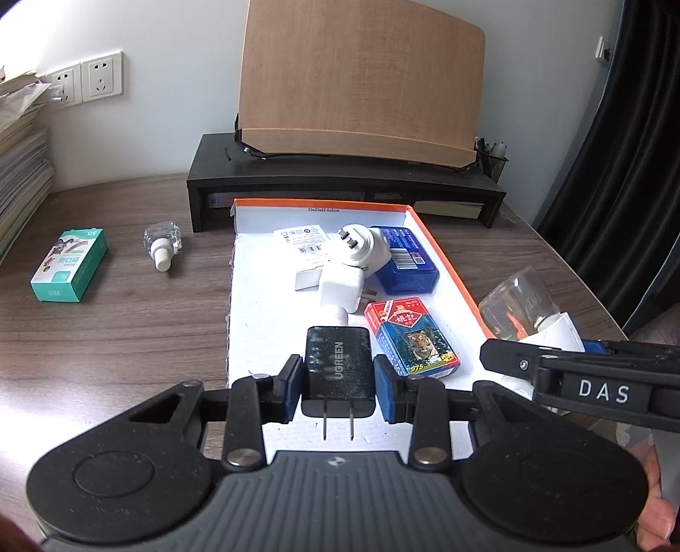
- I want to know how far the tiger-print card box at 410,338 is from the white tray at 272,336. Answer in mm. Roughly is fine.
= 127
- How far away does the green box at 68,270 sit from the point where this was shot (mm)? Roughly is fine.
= 256
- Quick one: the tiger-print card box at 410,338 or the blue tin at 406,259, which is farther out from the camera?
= blue tin
